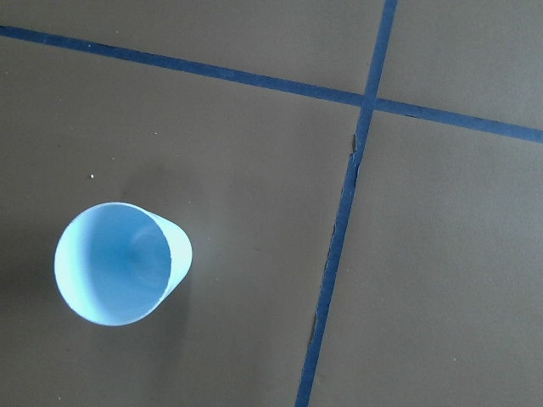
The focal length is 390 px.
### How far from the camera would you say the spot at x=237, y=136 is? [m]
0.328

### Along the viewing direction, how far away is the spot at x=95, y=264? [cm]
28.4

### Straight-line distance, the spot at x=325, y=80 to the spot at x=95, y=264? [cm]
23.0

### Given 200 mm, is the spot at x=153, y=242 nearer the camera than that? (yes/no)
no

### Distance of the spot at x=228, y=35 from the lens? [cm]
33.2

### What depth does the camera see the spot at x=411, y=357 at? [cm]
31.2

